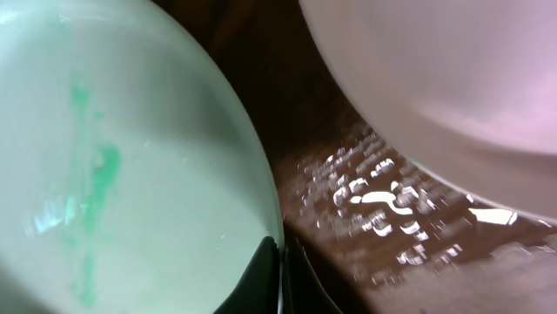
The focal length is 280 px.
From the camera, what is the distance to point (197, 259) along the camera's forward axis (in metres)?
0.13

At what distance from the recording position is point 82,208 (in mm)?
142

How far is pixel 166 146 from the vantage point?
0.12 m

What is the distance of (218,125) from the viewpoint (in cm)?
11.5

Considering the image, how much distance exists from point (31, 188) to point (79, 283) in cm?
5.8

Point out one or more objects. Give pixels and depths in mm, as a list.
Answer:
- white plate (452, 71): 87 mm

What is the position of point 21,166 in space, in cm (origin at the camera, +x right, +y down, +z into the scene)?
(-12.8, 0.5, 14.1)

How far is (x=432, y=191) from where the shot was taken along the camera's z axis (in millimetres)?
110

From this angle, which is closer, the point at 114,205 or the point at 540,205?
the point at 540,205

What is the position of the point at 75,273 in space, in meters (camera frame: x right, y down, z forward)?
(-0.111, 0.065, 0.155)

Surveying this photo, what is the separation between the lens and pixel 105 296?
0.507 feet

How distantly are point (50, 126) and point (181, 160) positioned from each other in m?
0.07

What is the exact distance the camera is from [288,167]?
12.2cm

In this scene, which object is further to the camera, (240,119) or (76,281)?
(76,281)

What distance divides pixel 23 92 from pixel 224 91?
9.6 cm

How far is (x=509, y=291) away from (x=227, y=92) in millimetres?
144

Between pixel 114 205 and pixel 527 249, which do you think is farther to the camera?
pixel 114 205

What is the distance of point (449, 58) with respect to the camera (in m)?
0.09
